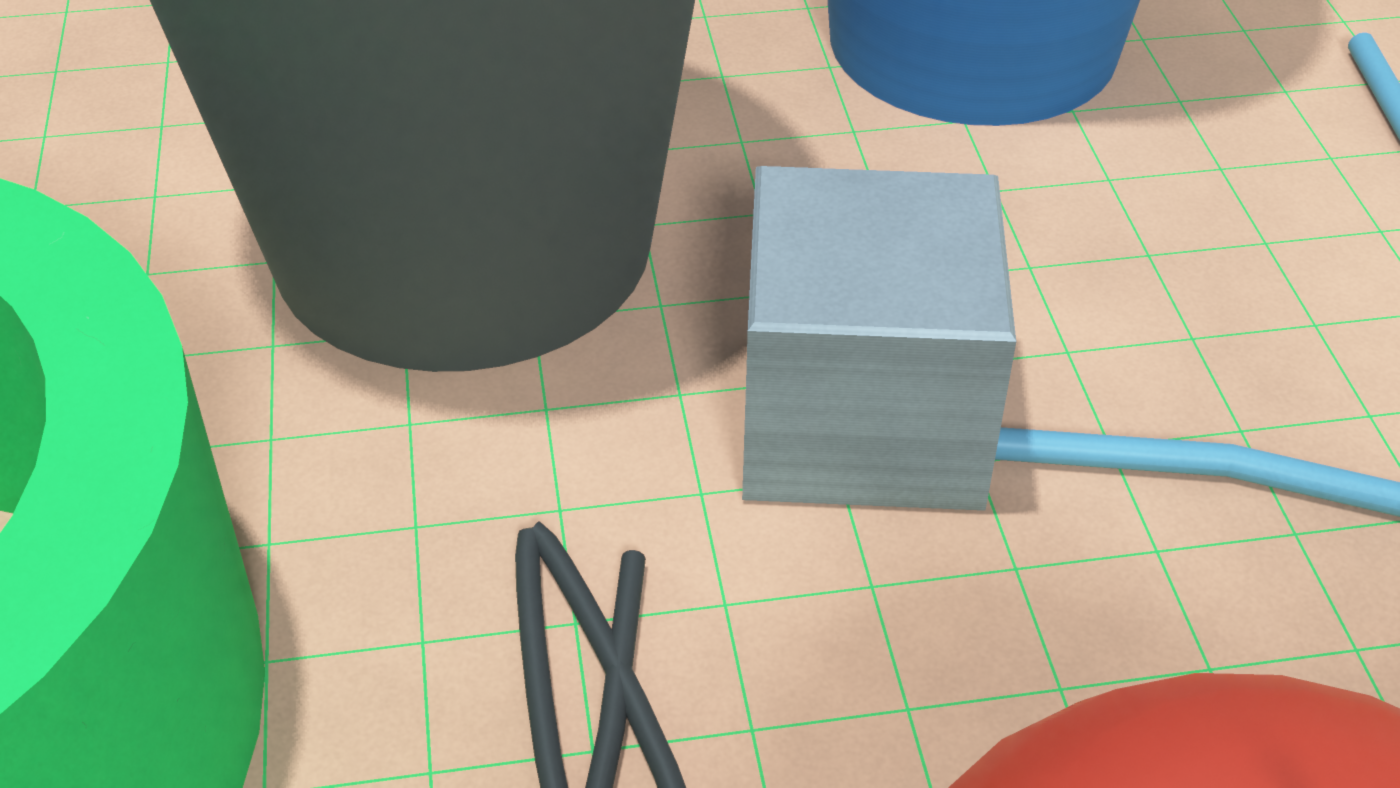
Q: Distance of the cube seen at <876, 338> from the lens? Measure in centimeters. Format: JSON
A: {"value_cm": 21.6}
Q: Where along the depth axis is the spot at <1365, 493>, counting from the camera? Measure in centimeters. Format: JSON
A: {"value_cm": 23.6}
Q: depth from camera for the spot at <532, 317>
Measure in centimeters. Format: JSON
A: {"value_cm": 25.2}
